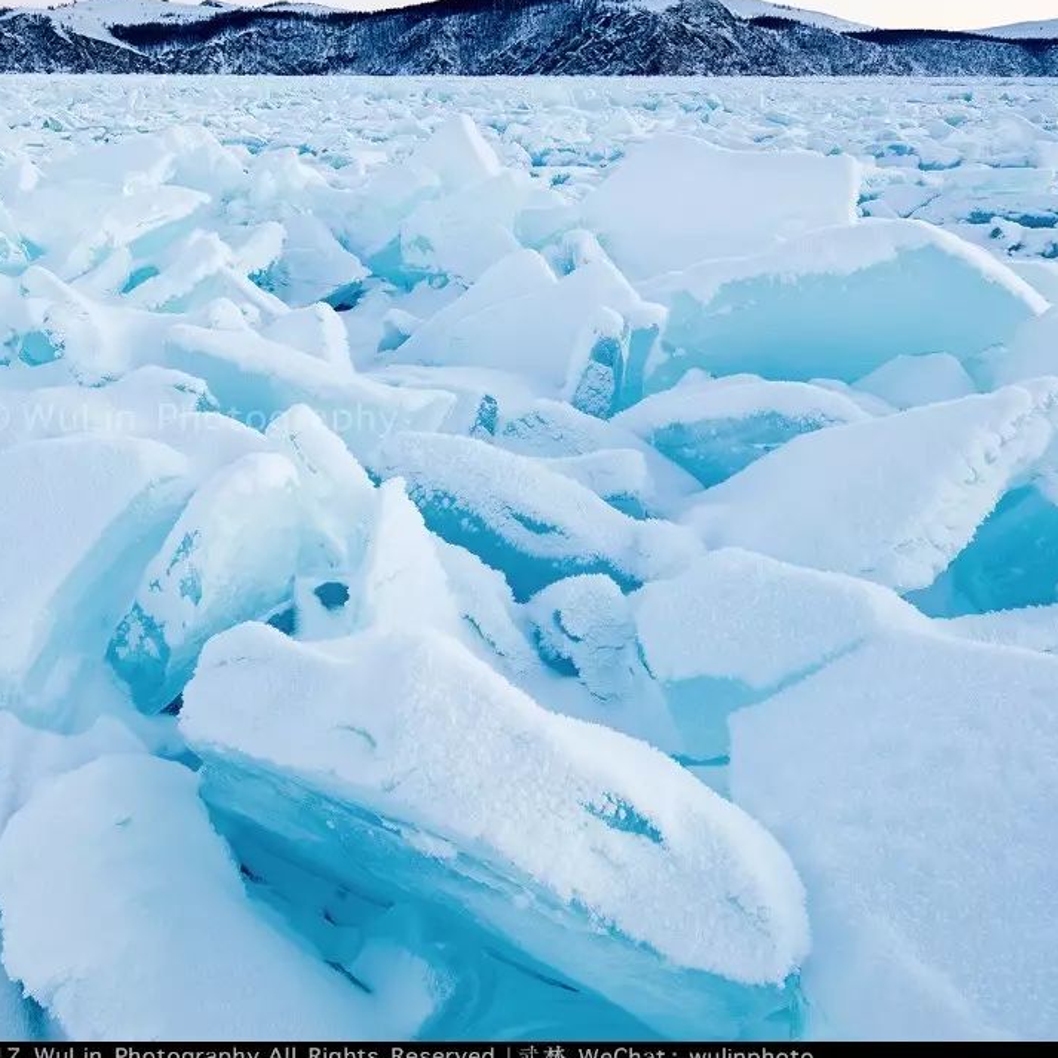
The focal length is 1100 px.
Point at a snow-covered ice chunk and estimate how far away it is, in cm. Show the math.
Position in the image: (502, 819)
Edge pixels: (199, 671), (799, 962)
Size in pixels = √((799 − 199)² + (962 − 671)²) = 667 px
True size ≈ 90.0 cm
Distance from the camera = focal length × true size / size in pixels = 1100 × 90.0 / 667 = 148.4 cm
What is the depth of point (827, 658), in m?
1.567
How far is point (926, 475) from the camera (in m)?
1.623
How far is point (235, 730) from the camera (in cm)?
151.3
